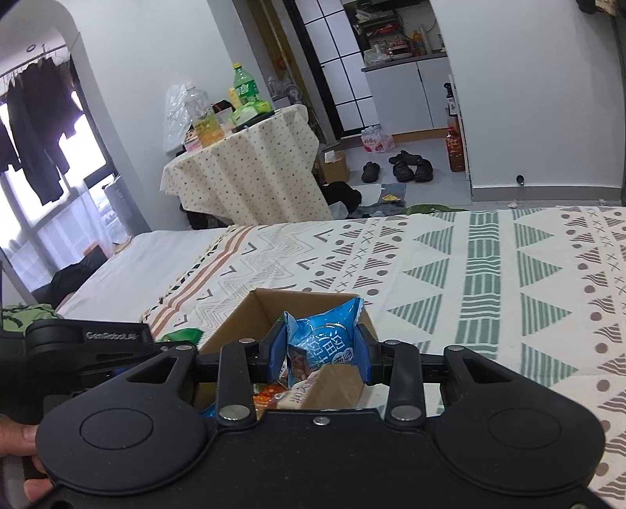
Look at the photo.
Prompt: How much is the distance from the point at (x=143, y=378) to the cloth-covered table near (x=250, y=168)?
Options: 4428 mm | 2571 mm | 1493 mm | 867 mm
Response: 867 mm

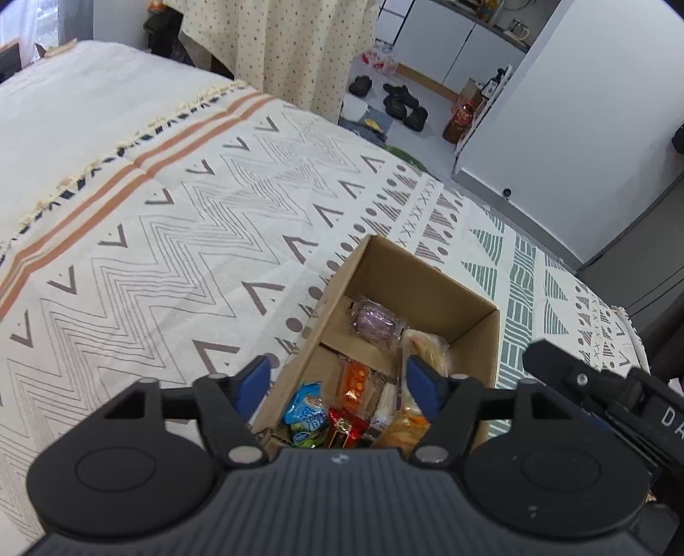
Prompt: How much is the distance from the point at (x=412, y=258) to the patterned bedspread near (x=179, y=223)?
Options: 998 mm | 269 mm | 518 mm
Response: 269 mm

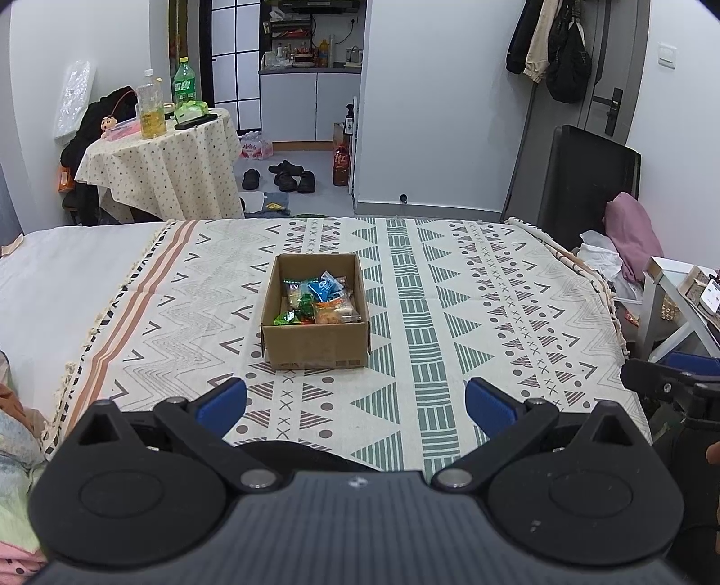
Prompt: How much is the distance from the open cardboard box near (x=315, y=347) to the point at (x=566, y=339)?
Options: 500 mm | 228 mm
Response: 500 mm

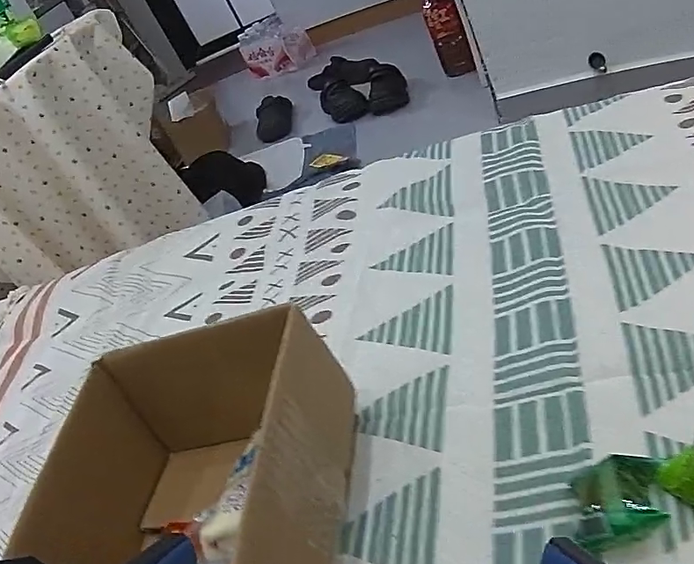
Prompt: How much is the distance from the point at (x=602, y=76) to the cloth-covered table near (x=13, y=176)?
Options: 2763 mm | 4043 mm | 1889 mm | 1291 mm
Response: 1291 mm

